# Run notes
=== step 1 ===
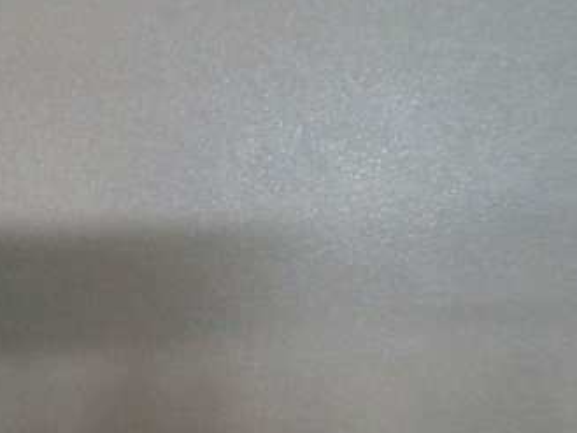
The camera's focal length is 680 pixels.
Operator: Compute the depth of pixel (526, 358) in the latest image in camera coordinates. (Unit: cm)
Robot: 16.6 centimetres.
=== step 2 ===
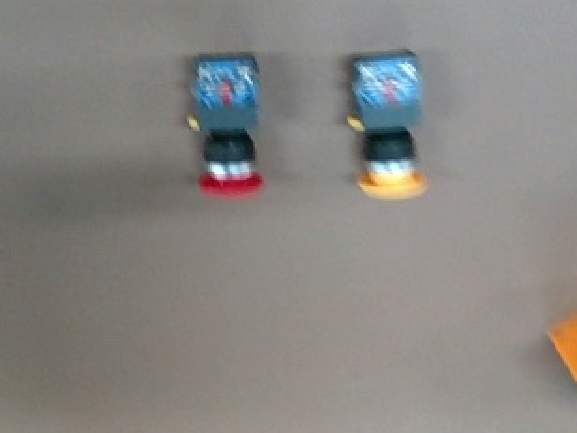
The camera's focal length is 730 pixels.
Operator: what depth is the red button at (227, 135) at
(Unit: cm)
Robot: 40.6 centimetres.
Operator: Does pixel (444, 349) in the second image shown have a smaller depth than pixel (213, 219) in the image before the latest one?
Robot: No.
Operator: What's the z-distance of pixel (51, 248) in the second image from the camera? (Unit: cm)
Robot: 45.6 centimetres.
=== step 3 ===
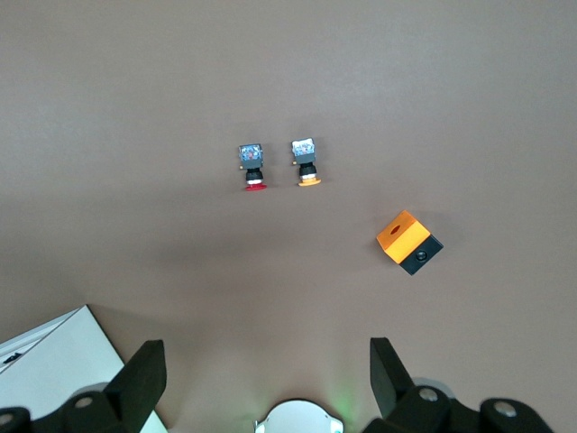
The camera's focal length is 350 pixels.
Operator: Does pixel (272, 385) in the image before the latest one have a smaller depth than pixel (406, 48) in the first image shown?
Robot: No.
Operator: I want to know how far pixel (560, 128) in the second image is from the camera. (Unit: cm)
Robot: 42.5 centimetres.
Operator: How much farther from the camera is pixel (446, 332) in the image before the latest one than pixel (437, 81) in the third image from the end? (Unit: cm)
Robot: 31.7 centimetres.
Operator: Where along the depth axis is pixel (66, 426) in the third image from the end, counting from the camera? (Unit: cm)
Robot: 15.0 centimetres.
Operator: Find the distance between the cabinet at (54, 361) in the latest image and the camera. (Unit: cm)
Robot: 57.9 centimetres.
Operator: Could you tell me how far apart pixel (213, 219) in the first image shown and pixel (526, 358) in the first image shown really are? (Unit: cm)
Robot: 8.1 centimetres.
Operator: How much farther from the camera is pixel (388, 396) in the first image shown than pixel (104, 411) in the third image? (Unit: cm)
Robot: 6.2 centimetres.
